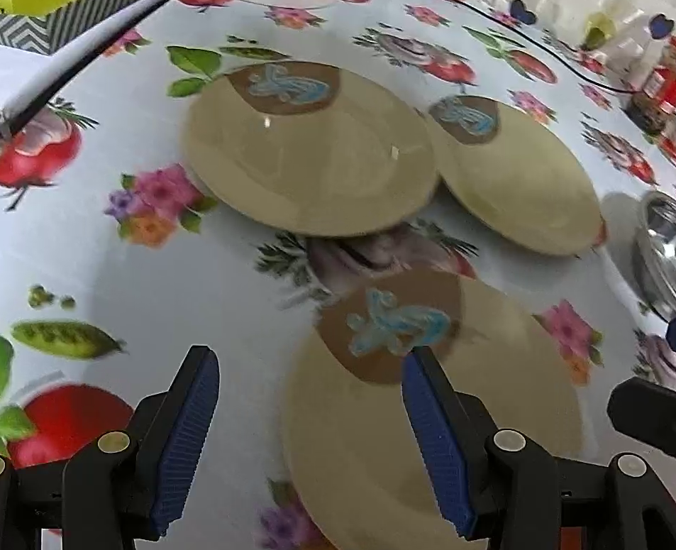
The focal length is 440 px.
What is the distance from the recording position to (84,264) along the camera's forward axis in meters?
0.184

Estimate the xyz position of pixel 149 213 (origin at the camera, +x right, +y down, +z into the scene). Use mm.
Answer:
(-97, -31, 208)

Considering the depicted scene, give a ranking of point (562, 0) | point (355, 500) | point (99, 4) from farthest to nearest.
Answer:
point (562, 0) → point (99, 4) → point (355, 500)

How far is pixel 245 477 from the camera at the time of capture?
0.158 m

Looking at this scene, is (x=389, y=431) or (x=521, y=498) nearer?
(x=521, y=498)

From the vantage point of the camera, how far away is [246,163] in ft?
0.755

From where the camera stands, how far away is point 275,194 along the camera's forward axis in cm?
22.1

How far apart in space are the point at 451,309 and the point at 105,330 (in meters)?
0.163

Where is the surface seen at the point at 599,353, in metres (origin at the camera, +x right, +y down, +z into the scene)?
(0.164, 0.051, 0.234)

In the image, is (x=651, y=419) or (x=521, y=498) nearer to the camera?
(x=521, y=498)

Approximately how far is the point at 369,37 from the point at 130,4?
0.235m

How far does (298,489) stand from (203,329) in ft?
0.264

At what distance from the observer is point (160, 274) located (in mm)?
193

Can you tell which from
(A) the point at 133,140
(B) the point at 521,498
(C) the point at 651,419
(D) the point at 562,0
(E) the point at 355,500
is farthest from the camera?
(D) the point at 562,0

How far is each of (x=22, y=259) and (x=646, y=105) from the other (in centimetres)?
65.6

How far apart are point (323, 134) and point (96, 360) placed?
0.597 ft

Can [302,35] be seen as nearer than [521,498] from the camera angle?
No

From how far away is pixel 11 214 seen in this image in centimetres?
18.5

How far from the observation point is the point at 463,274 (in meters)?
0.238

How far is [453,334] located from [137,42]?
30.7cm

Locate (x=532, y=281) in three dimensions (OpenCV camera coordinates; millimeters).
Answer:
(119, 5, 249)

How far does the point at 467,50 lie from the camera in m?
0.408

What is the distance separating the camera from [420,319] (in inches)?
8.10
